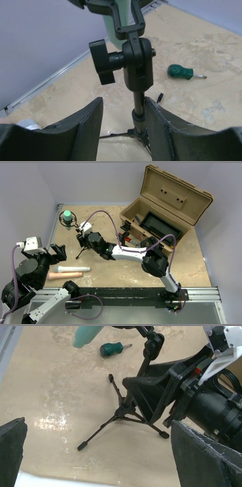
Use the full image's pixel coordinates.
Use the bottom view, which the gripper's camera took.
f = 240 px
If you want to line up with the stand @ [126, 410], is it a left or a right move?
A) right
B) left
A)
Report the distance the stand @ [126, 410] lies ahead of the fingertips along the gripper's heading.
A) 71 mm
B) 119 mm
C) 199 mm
C)
